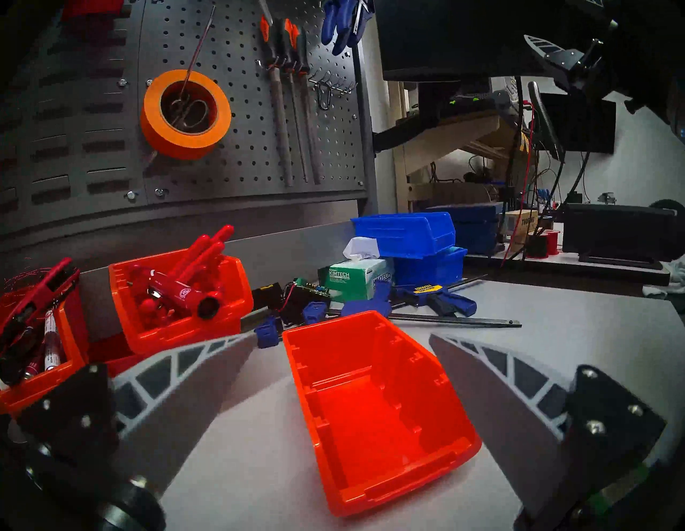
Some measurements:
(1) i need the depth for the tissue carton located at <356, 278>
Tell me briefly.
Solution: Maybe 19.0 in.
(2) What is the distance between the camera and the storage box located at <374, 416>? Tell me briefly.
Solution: 9.1 in or so.
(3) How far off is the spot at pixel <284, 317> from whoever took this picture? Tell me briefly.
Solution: Close to 16.9 in.
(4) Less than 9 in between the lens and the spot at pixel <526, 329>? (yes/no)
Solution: No
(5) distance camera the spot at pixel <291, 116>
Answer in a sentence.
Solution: I'd say 17.8 in.
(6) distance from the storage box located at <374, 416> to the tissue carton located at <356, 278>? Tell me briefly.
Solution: Best guess: 10.9 in.
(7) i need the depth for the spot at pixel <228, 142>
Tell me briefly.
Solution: Around 14.9 in.
